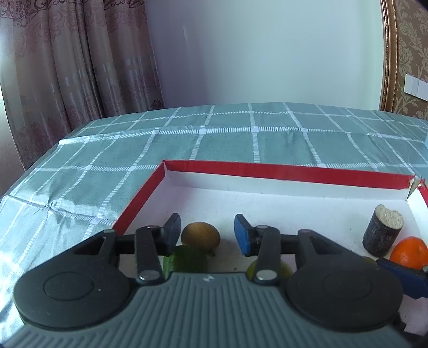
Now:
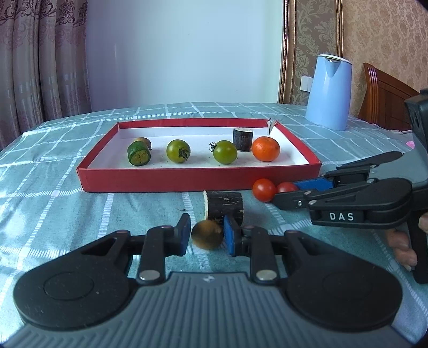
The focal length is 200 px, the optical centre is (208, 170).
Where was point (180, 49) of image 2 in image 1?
[263, 29]
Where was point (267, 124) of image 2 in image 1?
[408, 182]
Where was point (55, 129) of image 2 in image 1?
[94, 140]
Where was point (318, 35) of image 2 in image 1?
[418, 24]
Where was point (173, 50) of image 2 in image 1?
[255, 30]
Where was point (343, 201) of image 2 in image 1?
out of view
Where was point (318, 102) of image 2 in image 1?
out of view
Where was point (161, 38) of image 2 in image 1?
[238, 16]
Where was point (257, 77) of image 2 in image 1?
[357, 69]
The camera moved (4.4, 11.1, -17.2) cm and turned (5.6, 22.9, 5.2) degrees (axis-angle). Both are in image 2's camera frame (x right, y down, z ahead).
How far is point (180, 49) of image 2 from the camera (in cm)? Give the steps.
Match in image 1: (263, 29)
Lens distortion: too large to triangulate
Depth by eye ≈ 101.8 cm
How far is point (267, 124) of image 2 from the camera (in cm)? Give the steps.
Match in image 1: (408, 182)
Lens distortion: too large to triangulate
Depth by eye ≈ 39.9 cm
